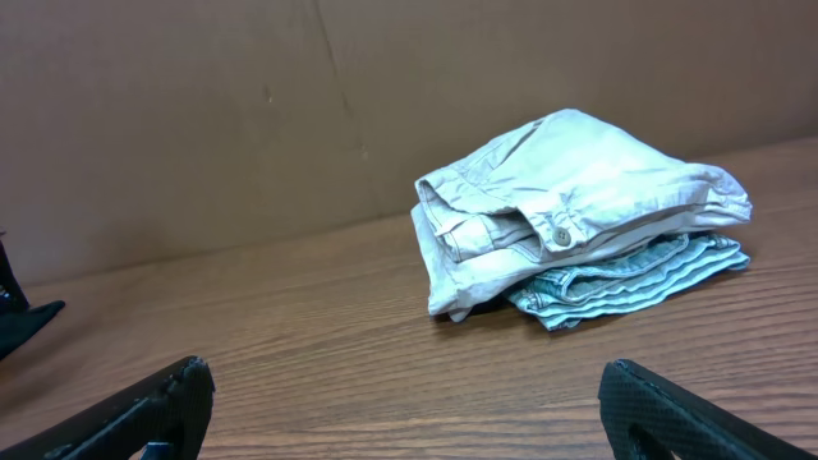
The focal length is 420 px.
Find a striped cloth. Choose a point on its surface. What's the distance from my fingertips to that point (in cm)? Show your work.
Where the fingertips would meet: at (404, 380), depth ≈ 9.5 cm
Striped cloth: at (628, 277), depth ≈ 35.2 cm
Forward = object depth - fingertip depth = 35.2 - 9.5 = 25.7 cm
Right of the fingertips ≈ 19.0 cm
Down from the fingertips ≈ 0.8 cm
Total distance = √(forward² + right² + down²) = √(25.7² + 19.0² + 0.8²) = 32.0 cm
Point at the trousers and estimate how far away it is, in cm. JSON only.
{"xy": [577, 192], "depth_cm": 36.2}
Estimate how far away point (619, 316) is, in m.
0.343
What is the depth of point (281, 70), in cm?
53.9
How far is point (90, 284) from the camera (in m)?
0.715
